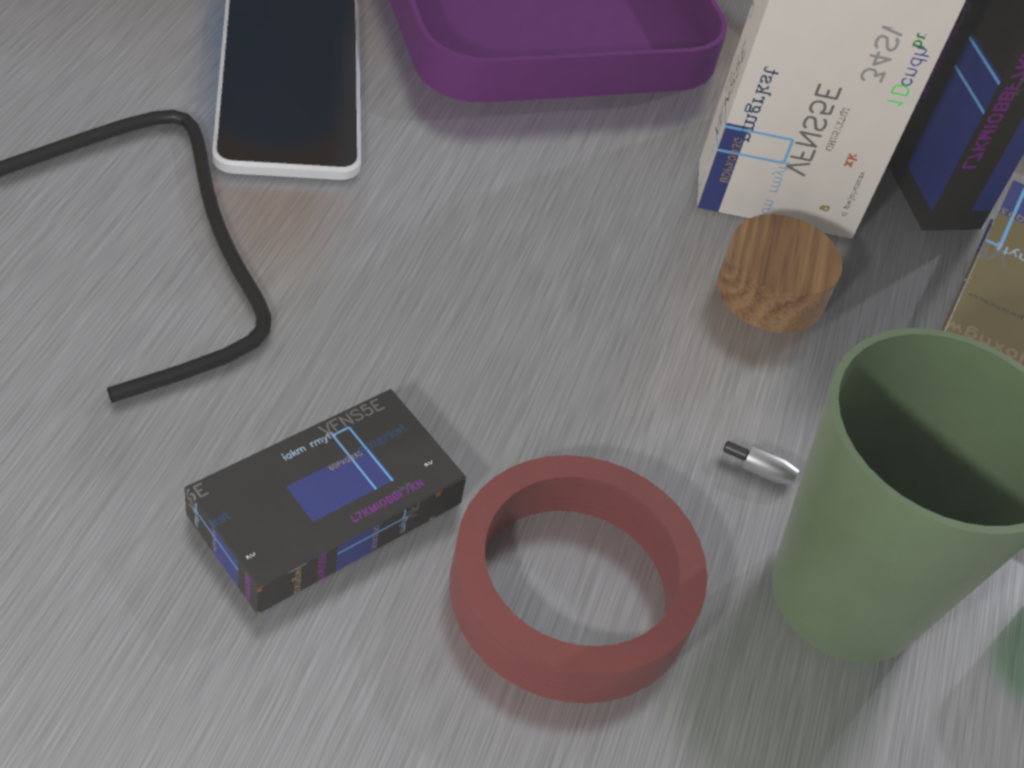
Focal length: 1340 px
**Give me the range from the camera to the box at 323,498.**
51.7cm

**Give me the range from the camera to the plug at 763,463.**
57.5cm

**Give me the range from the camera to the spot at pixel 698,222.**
68.4cm

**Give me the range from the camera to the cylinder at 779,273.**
62.9cm

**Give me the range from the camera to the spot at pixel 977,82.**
65.1cm

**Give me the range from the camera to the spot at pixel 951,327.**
62.0cm

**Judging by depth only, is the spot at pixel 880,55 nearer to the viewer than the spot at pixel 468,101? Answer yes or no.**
yes

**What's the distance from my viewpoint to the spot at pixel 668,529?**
52.8cm

